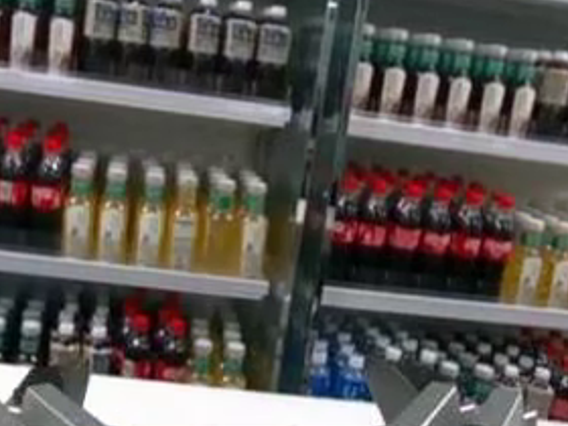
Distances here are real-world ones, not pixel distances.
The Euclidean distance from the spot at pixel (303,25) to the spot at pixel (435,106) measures 35.3 centimeters.
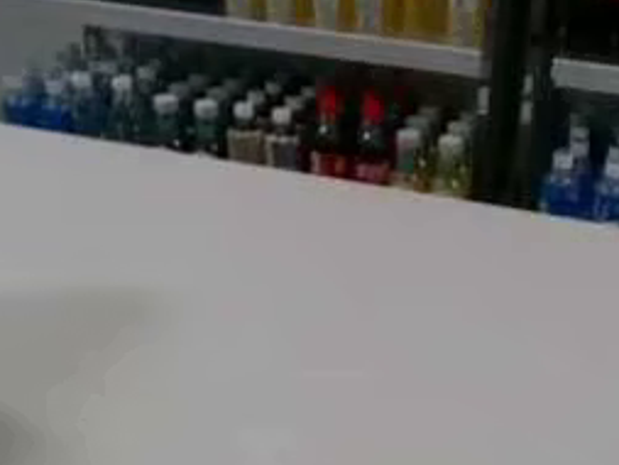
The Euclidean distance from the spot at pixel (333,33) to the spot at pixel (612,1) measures 42.4 centimeters.
